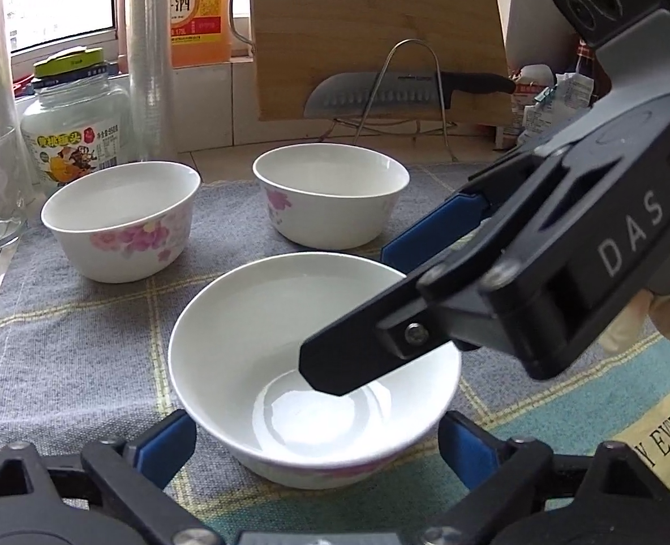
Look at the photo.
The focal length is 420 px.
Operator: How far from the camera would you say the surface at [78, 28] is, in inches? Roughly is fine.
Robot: 17 inches, roughly.
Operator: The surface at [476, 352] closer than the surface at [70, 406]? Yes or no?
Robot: no
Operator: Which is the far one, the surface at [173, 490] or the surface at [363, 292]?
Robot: The surface at [363, 292] is the farther one.
